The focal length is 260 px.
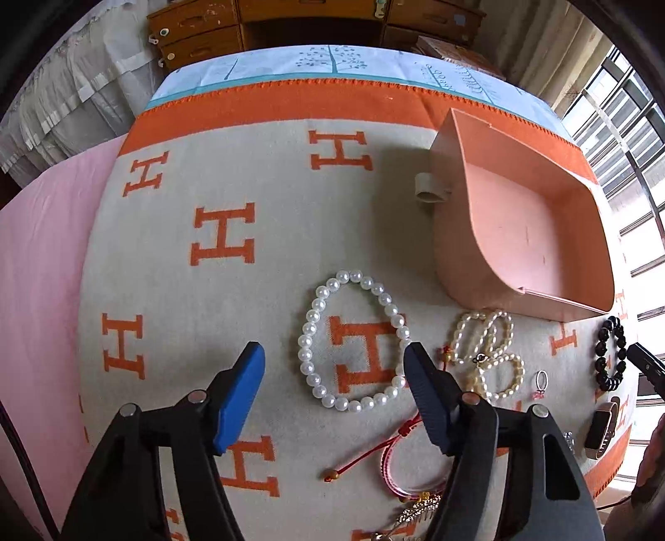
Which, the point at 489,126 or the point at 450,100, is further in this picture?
the point at 450,100

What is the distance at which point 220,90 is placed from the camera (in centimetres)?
20.0

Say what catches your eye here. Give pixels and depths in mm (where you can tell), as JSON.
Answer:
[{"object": "orange-and-cream blanket", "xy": [233, 175], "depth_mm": 168}, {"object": "white pearl bracelet", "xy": [353, 341]}, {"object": "pink bin", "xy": [528, 224], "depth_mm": 167}]

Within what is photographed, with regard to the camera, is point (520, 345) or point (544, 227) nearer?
point (520, 345)

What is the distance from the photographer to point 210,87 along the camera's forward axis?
204 millimetres

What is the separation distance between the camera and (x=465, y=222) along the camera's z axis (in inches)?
4.51

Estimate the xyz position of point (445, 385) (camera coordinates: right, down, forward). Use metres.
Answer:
(0.041, 0.037, 0.080)

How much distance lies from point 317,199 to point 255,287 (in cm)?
7.0

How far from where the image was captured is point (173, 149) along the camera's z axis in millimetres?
176

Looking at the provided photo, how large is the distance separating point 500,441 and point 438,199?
133mm

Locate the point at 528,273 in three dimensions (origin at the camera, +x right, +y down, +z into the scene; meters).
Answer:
(0.154, -0.007, 0.156)

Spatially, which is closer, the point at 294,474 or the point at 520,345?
the point at 294,474

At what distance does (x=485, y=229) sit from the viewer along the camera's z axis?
6.39 inches

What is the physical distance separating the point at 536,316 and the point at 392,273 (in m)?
0.12

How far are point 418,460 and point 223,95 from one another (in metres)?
0.35

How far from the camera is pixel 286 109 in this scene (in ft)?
0.62

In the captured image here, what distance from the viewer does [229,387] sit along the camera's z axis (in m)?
0.08

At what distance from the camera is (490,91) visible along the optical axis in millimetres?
232
